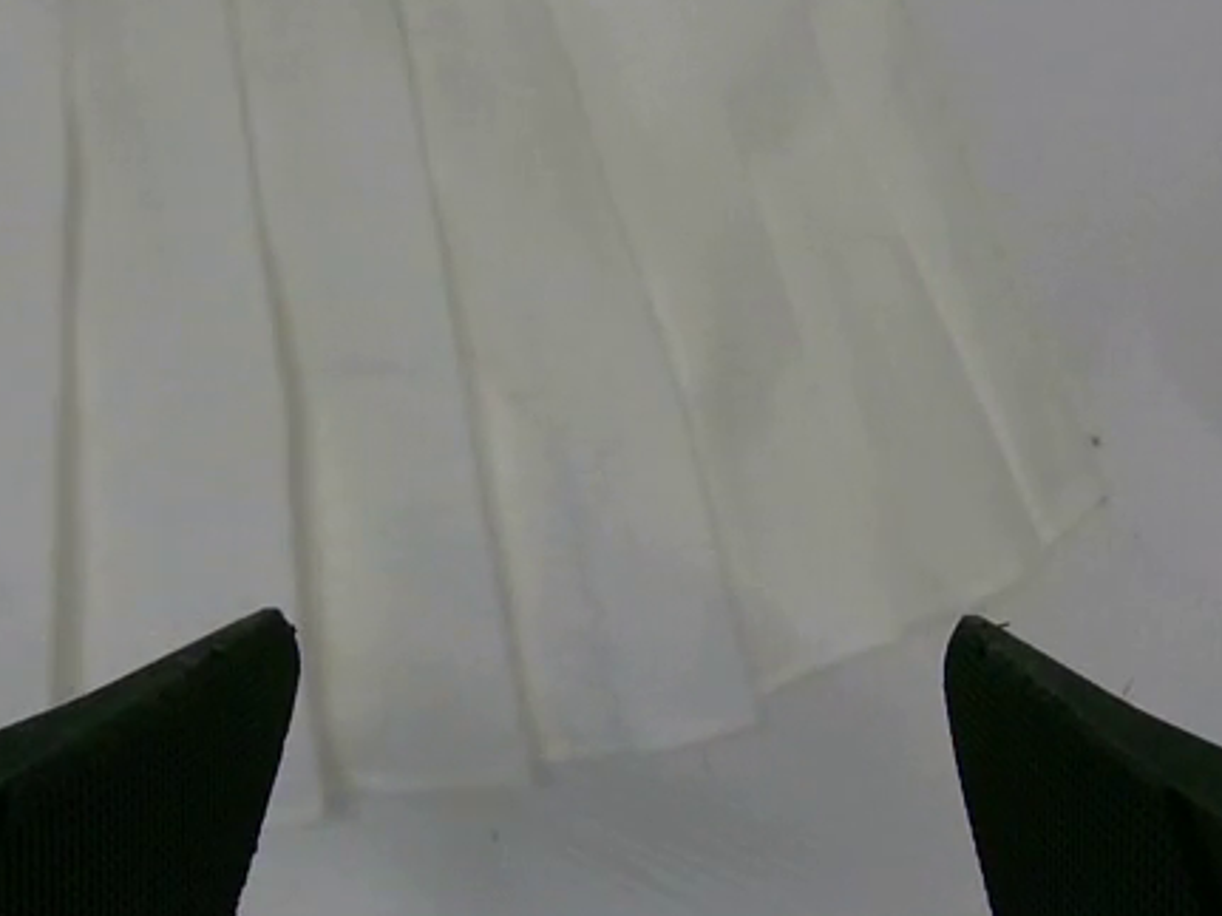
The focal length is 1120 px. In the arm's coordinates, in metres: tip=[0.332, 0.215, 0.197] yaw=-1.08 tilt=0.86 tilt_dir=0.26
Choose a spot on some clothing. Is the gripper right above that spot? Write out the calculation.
Clothing: pixel (438, 250)
Spot straight below the gripper: (475, 536)
Offset right in the picture ≈ -0.012 m
Offset up in the picture ≈ 0.084 m
Picture right, in the arm's axes = (cos(yaw), sin(yaw)) = (cos(-1.08), sin(-1.08)) = (0.471, -0.882)
Picture up, in the arm's axes = (-sin(yaw), cos(yaw)) = (0.882, 0.471)
Move = offset right · picture right + offset up · picture up = -0.012 · (0.471, -0.882) + 0.084 · (0.882, 0.471) = (0.068, 0.050) m
New position = tip + move = (0.332, 0.215) + (0.068, 0.050) = (0.400, 0.265) m
Length of the move = √(0.068² + 0.050²) = 0.084 m
Lined up (within 0.02 m)? 0.084 ≥ 0.02, so no
